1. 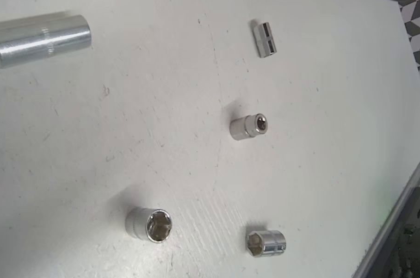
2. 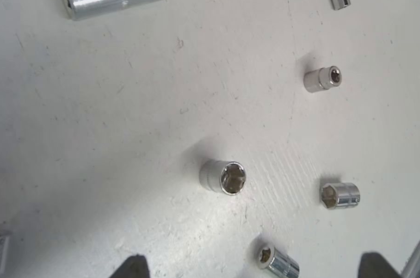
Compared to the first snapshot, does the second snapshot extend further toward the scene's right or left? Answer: Left.
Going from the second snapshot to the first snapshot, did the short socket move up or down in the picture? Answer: Down.
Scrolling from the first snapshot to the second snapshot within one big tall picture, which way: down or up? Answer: Down.
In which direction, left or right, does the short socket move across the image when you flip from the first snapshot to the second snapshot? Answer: Right.
